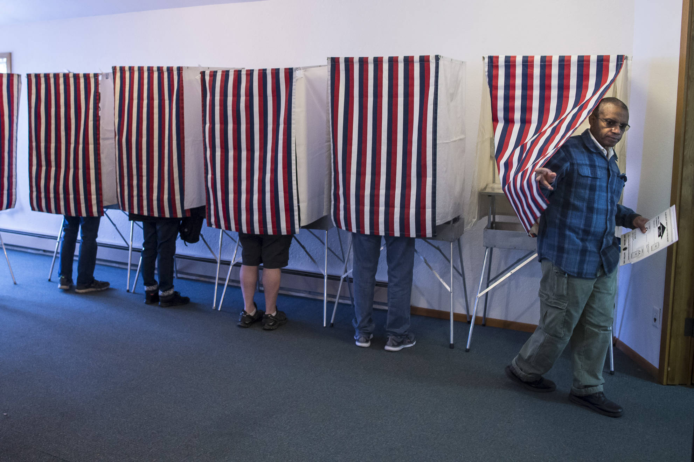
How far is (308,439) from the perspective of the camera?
2.07 m

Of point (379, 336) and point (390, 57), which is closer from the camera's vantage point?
point (390, 57)

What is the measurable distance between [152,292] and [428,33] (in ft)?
8.39

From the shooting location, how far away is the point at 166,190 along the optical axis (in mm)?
3482

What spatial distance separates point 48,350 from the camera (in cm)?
291

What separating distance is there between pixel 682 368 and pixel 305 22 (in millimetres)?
3140

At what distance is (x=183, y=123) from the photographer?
11.2 feet

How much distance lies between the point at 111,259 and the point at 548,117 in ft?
12.8

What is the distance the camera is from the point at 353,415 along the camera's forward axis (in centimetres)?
227

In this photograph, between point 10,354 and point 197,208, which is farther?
point 197,208

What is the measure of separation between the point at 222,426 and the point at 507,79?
82.8 inches

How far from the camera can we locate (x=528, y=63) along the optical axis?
105 inches

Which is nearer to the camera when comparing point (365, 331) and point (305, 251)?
point (365, 331)

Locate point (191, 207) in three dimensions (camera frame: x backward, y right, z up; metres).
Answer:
(-3.52, -1.03, 0.16)

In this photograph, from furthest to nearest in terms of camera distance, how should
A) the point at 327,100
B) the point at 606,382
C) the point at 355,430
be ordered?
1. the point at 327,100
2. the point at 606,382
3. the point at 355,430

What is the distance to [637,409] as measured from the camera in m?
2.35

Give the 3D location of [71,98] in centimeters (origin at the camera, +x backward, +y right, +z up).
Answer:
(-371, -192, 92)

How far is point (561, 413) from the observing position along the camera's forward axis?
231cm

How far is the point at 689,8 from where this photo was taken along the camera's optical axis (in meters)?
2.38

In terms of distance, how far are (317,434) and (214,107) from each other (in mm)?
1938

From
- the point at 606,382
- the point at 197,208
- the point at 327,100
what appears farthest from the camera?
the point at 197,208

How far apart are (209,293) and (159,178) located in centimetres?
102

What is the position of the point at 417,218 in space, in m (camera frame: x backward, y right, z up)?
(-2.81, 0.37, 0.07)
